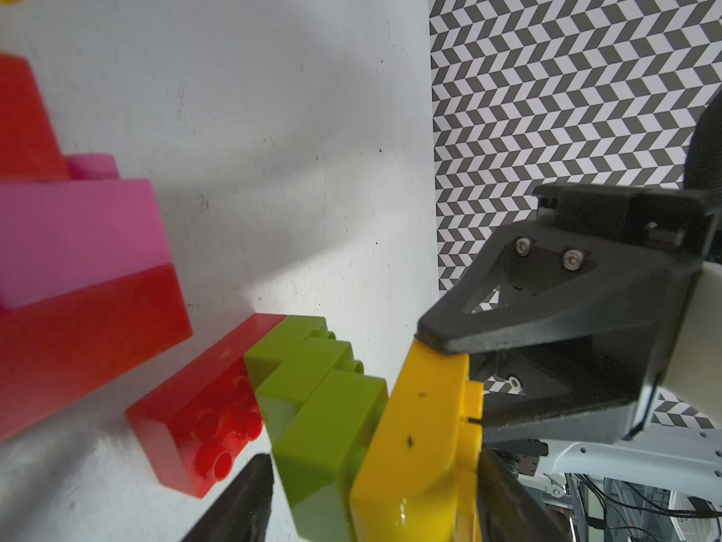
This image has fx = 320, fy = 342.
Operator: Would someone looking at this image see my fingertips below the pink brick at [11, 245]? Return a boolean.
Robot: True
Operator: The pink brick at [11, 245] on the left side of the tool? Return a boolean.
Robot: True
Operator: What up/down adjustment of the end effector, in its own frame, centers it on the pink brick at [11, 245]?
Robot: 2.7 in up
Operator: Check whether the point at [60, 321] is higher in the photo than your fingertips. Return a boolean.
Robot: True
